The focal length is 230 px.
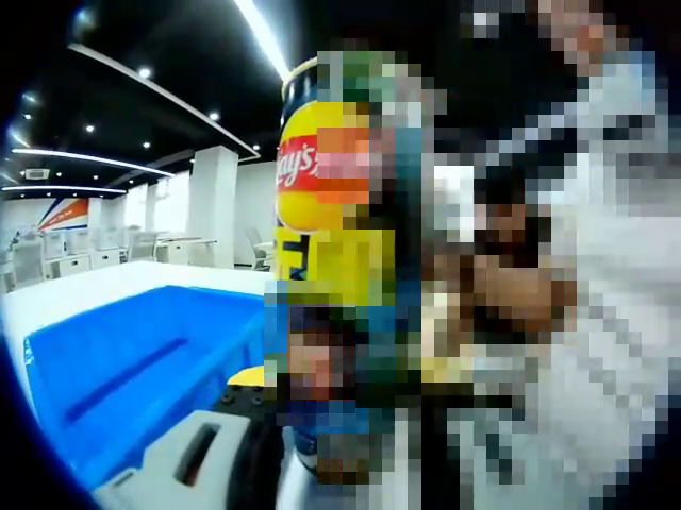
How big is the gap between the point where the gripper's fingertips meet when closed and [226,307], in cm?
14.6

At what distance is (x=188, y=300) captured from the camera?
208mm

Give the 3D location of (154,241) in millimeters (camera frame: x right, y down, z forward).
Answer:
(-2260, -204, 1903)

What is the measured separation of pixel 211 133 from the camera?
2933 millimetres

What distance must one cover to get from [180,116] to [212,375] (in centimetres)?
391.8

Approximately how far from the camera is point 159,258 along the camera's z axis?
2019 millimetres

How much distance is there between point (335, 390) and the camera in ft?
0.192

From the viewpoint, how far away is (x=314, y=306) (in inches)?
2.40

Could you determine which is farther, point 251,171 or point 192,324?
point 251,171

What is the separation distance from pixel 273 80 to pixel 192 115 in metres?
1.474

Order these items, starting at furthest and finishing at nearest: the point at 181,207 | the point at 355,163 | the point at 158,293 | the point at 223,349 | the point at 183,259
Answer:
the point at 181,207 > the point at 183,259 > the point at 158,293 > the point at 223,349 > the point at 355,163

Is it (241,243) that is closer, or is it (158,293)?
(158,293)

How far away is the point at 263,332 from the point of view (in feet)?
0.528

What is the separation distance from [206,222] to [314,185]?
420.0 centimetres

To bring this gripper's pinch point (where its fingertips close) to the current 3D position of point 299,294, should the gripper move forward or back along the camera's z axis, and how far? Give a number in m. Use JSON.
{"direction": "back", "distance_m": 0.062}

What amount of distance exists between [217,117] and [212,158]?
107.0 centimetres

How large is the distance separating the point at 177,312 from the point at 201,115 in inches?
138.79

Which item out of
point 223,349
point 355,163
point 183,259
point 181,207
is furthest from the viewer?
point 181,207

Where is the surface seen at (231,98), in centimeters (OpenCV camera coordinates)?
(-157.7, -219.1, 215.7)

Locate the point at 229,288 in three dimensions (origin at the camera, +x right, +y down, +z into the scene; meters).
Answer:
(-0.283, 0.071, 0.483)

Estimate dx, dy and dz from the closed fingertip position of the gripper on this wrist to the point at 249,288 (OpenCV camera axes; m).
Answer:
(-0.231, 0.020, 0.372)

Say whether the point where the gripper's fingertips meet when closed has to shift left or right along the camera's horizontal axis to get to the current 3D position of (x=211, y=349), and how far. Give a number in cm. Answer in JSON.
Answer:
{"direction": "left", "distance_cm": 15.4}

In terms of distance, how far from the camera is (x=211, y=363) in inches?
3.51

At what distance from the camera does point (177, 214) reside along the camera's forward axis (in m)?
3.821

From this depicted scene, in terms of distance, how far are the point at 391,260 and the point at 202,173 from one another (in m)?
4.592

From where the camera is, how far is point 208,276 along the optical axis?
1.917ft
